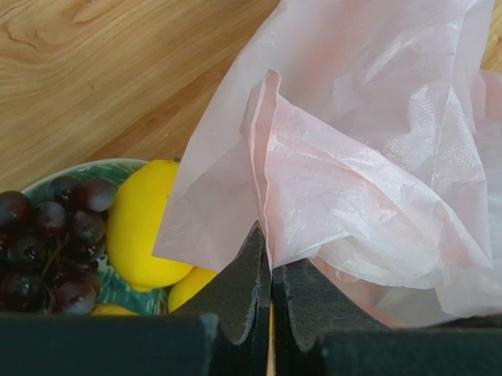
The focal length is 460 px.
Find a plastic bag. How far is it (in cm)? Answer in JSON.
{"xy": [349, 161], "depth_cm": 12.9}
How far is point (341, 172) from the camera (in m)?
0.130
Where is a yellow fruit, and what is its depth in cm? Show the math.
Pixel: (150, 272)
Edge pixels: (137, 170), (153, 287)
Span in pixels = √((153 − 137)² + (287 − 170)²) = 118 px
Actual span ≈ 7.6 cm
Distance from the camera = focal length × actual span ÷ span in pixels = 460 × 7.6 ÷ 118 = 29.6 cm
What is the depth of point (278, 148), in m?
0.122
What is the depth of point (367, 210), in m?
0.133
